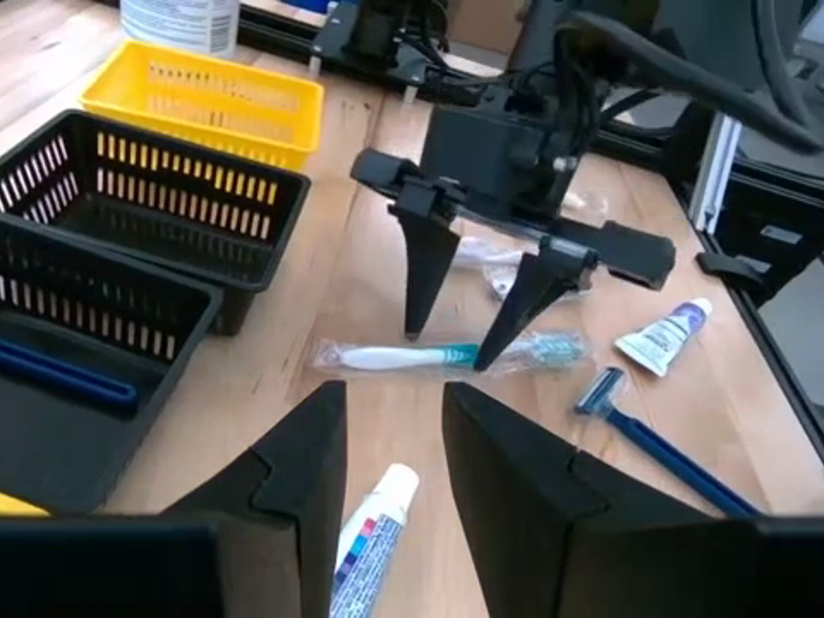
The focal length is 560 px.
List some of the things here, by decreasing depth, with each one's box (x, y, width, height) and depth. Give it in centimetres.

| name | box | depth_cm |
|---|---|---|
| yellow plastic basket | [81, 41, 242, 131] | 44.8 |
| white toothpaste tube | [615, 299, 97, 79] | 37.7 |
| blue razor | [575, 367, 185, 151] | 33.0 |
| white toothpaste tube | [330, 464, 89, 154] | 22.6 |

